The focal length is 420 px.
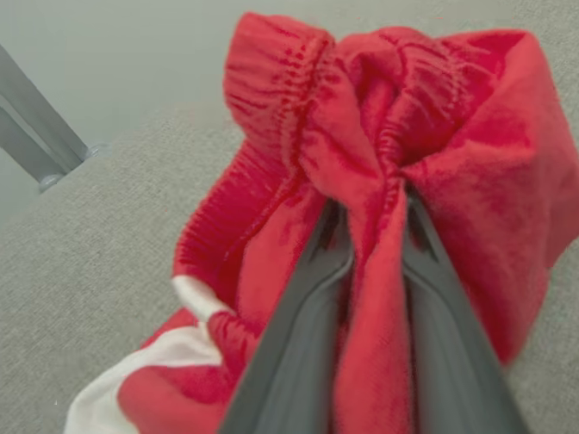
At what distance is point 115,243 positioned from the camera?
0.863 ft

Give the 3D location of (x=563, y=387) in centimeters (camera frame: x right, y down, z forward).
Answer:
(9.6, 6.1, 13.9)

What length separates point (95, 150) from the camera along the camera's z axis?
0.668m

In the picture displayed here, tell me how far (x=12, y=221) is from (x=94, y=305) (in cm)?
15.1

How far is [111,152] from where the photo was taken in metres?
0.353

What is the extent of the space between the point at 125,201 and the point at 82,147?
426 millimetres

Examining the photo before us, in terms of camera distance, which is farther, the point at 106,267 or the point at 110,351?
the point at 106,267

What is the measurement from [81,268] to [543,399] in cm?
23.9

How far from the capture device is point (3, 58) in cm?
55.5

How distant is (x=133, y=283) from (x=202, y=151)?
101 millimetres

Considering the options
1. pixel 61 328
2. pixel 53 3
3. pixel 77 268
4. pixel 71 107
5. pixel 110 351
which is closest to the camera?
pixel 110 351

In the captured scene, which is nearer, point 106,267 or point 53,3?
point 106,267

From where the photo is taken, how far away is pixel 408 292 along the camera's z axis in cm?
7.5

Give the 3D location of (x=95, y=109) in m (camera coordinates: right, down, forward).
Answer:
(-0.280, -0.158, 0.647)

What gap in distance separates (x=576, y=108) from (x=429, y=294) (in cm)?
20.8

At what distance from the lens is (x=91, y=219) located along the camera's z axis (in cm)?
29.2

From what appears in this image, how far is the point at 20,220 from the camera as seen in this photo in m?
0.335

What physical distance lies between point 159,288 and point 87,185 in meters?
0.143

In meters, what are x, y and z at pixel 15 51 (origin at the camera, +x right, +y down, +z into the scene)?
(-0.340, -0.208, 0.557)

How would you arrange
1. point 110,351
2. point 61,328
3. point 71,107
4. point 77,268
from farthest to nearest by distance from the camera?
point 71,107, point 77,268, point 61,328, point 110,351

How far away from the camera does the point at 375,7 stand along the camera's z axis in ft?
1.210

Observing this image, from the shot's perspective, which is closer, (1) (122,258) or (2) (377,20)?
(1) (122,258)

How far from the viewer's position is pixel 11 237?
0.320 m
